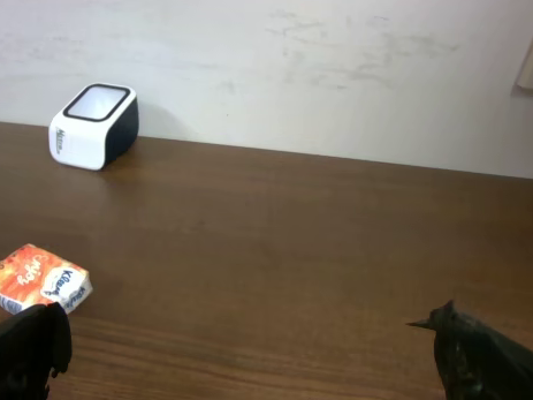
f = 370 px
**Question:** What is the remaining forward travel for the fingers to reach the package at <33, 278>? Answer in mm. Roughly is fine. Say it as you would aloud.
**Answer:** one hundred sixty-nine millimetres

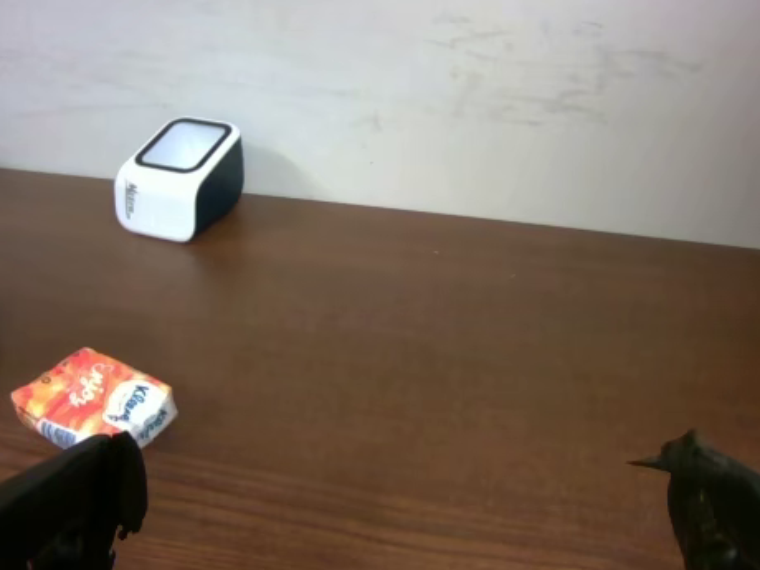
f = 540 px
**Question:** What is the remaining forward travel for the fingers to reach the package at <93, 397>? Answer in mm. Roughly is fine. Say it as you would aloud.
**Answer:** one hundred sixty-nine millimetres

